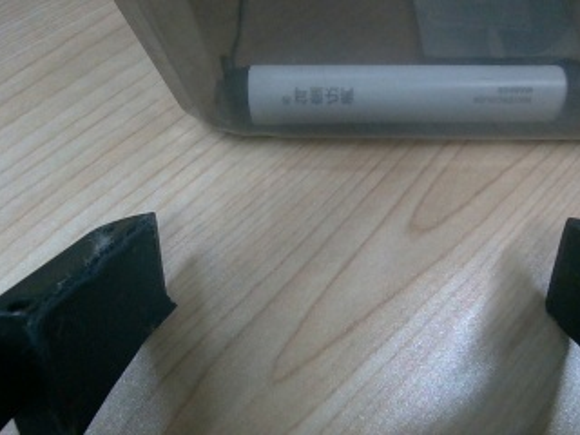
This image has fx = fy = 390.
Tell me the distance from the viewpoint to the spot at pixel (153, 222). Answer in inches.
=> Approx. 3.2 inches
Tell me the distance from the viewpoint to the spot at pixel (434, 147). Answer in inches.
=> Approx. 4.5 inches
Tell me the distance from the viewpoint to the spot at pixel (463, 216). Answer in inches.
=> Approx. 4.1 inches
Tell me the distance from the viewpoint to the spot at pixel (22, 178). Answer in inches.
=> Approx. 4.5 inches
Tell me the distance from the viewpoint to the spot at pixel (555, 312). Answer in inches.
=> Approx. 3.4 inches
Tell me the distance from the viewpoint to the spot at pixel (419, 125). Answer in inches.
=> Approx. 4.1 inches
